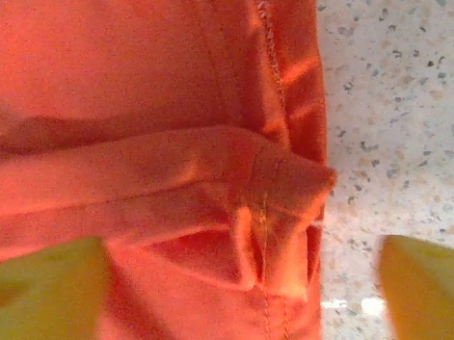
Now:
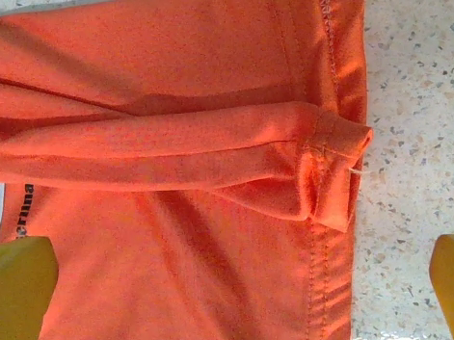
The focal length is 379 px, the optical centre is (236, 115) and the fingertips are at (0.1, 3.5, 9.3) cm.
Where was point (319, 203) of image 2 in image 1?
[267, 272]
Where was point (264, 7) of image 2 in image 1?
out of view
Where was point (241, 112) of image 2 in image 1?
[151, 143]
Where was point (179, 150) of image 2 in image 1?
[73, 200]
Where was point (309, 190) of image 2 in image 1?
[252, 253]
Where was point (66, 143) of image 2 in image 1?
out of view
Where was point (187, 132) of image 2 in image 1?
[81, 174]
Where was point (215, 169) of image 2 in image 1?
[124, 222]
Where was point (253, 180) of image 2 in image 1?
[176, 236]
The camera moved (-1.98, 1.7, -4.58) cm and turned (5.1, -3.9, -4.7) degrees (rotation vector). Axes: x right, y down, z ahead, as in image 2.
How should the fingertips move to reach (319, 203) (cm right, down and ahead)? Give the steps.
Match in image 1: (267, 272)
Lens distortion: small
With the camera's turn undone = (267, 272) rotated by (-5.1, 3.9, 4.7) degrees = (280, 318)
Shift in y = 318 − 203 = 115 px
Pixels from centre = 318 − 115 = 203 px
Depth = (focal length × move down − pixels from centre × move ahead) ÷ shift = (379 × 1.7 − 203 × (-4.58)) ÷ 115 = (644.3 − (-929.74)) ÷ 115 = 1574.04 ÷ 115 = 13.7 cm
Right of the camera = (x − centre x) × depth ÷ focal length = (319 − 236) × 13.7 ÷ 379 = 3.0 cm
Down from the camera = (y − centre y) × depth ÷ focal length = (203 − 115) × 13.7 ÷ 379 = 3.2 cm
From the fingertips = (right, down, depth) − fingertips = (3.0, 3.2, 13.7) − (0.1, 3.5, 9.3) = (2.9, -0.3, 4.4) cm
If I closed now, would that point be between the fingertips? no
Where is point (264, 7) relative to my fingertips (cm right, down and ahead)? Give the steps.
Match in image 1: out of view, so can't triangulate
Depth ≈ 15.8 cm
Right of the camera = (x − centre x) × depth ÷ focal length = (264 − 236) × 15.8 ÷ 379 = 1.2 cm
Down from the camera = (y − centre y) × depth ÷ focal length = (7 − 115) × 15.8 ÷ 379 = -4.5 cm
From the fingertips = (right, down, depth) − fingertips = (1.2, -4.5, 15.8) − (0.1, 3.5, 9.3) = (1.1, -8.0, 6.5) cm
If I closed now, would that point be between the fingertips? no
